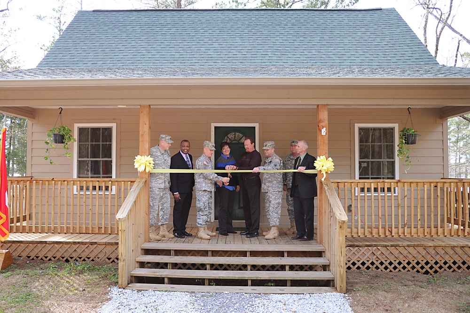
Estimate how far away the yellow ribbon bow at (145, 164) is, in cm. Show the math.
Edge pixels: (133, 163), (154, 163)
Physical size ≈ 30.3 cm
Apparent size = 154 - 133 = 21 px
Focal length ≈ 360 px
Distance from the camera = focal length × physical size / apparent size = 360 × 30.3 / 21 = 519.4 cm
